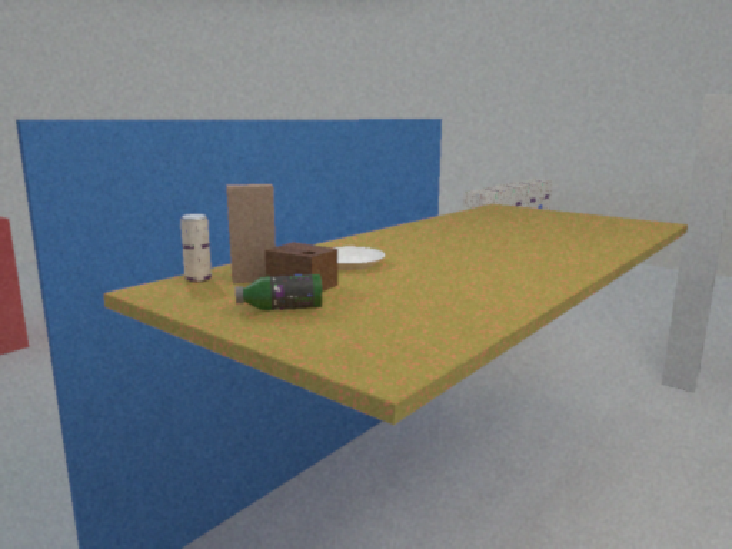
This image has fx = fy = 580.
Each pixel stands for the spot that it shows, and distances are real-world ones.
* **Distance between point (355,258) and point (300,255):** 11.9 inches
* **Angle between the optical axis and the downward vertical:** 75 deg
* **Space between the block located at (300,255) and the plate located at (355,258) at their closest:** 3.2 inches
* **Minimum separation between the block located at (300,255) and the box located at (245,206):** 0.6 inches
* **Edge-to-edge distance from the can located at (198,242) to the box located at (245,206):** 1.7 inches
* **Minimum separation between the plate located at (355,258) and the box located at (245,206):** 4.4 inches
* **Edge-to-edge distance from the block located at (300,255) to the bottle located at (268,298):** 1.4 inches
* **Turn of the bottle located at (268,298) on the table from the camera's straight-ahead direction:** 78 deg
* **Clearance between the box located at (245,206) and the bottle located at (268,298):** 6.2 inches
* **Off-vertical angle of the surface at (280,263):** 0 deg
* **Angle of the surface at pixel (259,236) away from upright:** 0 deg
